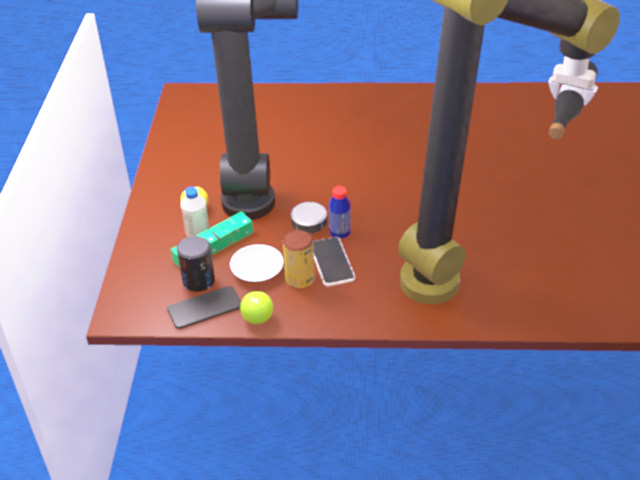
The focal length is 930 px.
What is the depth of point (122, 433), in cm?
290.1
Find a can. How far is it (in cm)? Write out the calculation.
Pixel: (298, 259)
Endpoints: (297, 230), (301, 287)
Apparent span = sqrt((301 - 297)^2 + (287 - 230)^2) = 57 px
Real span ≈ 13.0 cm
Depth = focal length * real span / apparent span = 930 * 13.0 / 57 = 212.1 cm
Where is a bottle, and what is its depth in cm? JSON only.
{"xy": [194, 212], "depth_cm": 215.5}
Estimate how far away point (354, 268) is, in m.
2.118
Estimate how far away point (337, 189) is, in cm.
213.3
